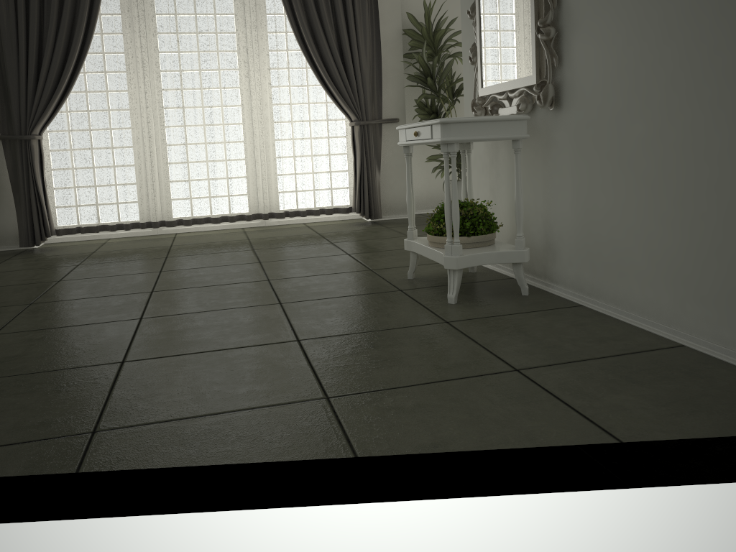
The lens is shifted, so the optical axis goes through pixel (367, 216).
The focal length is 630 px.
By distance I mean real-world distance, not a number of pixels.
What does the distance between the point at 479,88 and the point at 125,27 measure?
3.52 meters

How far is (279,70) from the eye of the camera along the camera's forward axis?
5.74 metres

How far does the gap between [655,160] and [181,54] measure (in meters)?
4.41

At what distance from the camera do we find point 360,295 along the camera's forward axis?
3019 millimetres

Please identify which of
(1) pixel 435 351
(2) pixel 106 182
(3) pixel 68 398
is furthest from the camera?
(2) pixel 106 182

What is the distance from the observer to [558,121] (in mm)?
2766

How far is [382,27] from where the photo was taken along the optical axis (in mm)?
6024

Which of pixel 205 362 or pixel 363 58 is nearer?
pixel 205 362

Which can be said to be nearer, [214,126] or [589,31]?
[589,31]

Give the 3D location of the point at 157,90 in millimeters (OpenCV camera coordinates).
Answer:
(-1831, -1086, 5509)

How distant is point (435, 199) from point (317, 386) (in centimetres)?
487

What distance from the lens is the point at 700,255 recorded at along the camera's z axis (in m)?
2.01

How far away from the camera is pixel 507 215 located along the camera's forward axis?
3306 millimetres

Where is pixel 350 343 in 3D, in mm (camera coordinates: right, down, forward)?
(-63, 458, 2286)

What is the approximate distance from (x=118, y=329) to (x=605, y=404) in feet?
6.33

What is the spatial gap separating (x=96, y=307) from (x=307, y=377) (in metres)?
1.57

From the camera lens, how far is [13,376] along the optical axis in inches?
83.4

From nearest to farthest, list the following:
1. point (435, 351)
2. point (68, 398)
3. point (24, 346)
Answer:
point (68, 398) < point (435, 351) < point (24, 346)

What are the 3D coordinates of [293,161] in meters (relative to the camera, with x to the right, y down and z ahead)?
(-0.69, -0.51, 5.88)

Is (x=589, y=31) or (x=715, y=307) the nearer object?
(x=715, y=307)

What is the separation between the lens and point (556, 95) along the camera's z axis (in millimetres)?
2761

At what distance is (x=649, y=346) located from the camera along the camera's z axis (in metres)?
2.08

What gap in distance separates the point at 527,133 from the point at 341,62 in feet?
10.4
